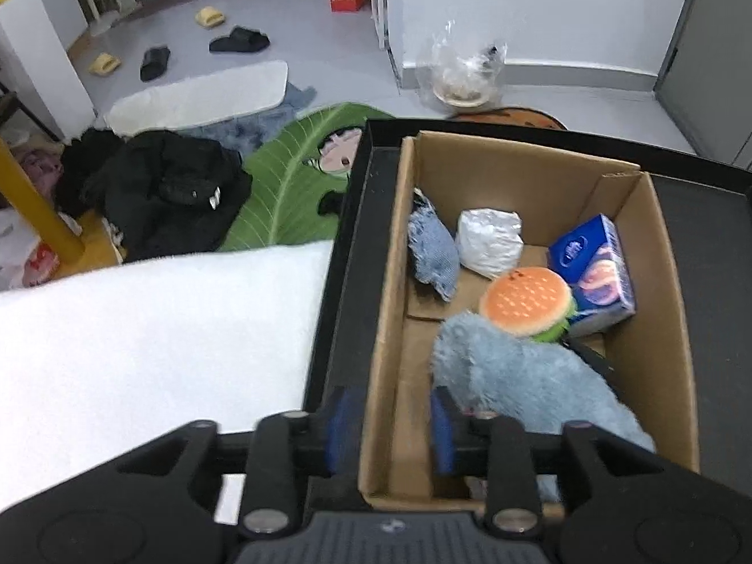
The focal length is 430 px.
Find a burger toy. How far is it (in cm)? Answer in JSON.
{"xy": [529, 306], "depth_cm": 24.2}
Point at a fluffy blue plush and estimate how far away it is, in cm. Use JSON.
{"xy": [517, 371], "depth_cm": 18.3}
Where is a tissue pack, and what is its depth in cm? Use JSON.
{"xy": [597, 269], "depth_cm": 24.5}
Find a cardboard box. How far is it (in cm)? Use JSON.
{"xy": [391, 280], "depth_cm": 19.4}
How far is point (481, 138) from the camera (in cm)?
23.5
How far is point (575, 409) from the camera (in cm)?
17.0
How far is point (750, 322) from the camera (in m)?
0.272
